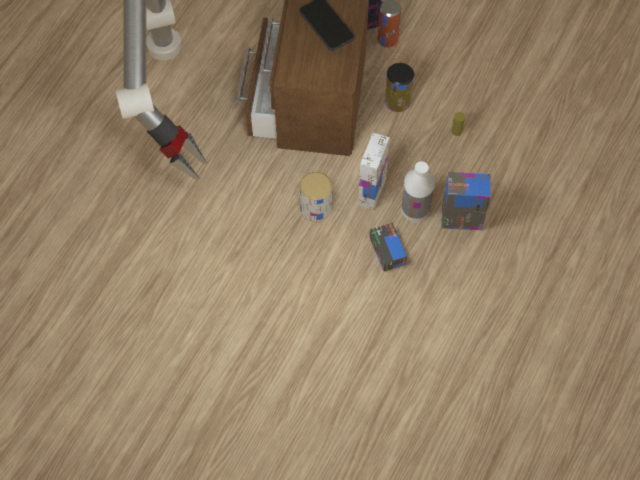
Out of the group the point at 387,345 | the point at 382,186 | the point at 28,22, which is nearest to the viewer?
the point at 387,345

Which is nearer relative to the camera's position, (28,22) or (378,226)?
(378,226)

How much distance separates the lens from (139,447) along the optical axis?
2.504 m

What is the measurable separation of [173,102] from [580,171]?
1.007 metres

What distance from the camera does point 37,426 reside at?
2.526m

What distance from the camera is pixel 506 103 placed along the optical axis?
2905 mm

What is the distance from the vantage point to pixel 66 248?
2724mm

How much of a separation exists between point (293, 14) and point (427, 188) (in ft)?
1.670

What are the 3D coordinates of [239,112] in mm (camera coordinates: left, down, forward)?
(198, -314, 2895)

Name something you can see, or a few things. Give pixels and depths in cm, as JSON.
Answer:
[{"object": "phone", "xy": [327, 24], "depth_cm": 268.0}, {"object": "box", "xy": [466, 200], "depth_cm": 262.1}]

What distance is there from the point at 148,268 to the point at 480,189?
0.776 meters

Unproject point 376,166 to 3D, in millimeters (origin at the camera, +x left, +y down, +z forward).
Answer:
(-125, -163, 2600)

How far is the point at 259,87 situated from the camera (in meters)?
2.805

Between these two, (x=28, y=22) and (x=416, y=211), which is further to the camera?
(x=28, y=22)

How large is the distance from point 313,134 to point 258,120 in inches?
5.34

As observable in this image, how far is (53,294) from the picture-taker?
2670 millimetres

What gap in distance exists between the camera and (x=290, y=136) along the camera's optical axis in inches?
109.92

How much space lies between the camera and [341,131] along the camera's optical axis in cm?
274.3
